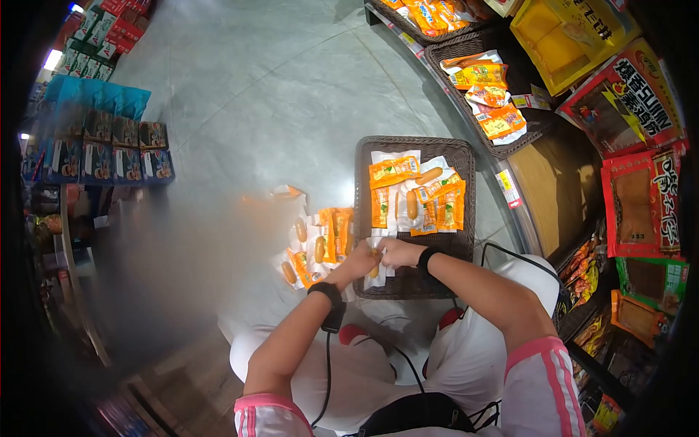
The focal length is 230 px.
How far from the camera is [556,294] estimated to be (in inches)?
9.54

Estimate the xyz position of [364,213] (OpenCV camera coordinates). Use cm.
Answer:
(2.9, 1.4, 53.9)

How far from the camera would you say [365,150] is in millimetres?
528

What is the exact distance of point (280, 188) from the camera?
61.2 cm

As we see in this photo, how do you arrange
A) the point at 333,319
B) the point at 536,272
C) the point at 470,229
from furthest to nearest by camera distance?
the point at 470,229
the point at 333,319
the point at 536,272

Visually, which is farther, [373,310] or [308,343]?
[373,310]

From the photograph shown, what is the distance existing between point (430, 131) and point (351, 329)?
612 mm

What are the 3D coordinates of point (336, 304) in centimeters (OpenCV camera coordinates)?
(-2.8, 16.4, 35.8)

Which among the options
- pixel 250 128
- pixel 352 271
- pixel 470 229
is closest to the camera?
pixel 352 271

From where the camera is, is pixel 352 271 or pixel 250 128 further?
pixel 250 128

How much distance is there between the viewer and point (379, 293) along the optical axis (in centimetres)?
52.4

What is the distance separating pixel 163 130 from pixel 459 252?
1.146 metres

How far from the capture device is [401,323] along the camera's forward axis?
586mm

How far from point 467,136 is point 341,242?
0.448 m

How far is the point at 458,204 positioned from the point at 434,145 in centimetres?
15.3

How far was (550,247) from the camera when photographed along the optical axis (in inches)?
16.24

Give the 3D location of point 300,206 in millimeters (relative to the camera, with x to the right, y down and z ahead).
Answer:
(-142, -4, 599)

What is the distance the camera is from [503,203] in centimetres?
54.3

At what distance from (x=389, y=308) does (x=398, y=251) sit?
0.257 metres

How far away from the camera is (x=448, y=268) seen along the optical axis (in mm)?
316

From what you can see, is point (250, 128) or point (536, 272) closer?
point (536, 272)

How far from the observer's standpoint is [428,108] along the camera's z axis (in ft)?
1.846

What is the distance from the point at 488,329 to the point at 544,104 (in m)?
0.573
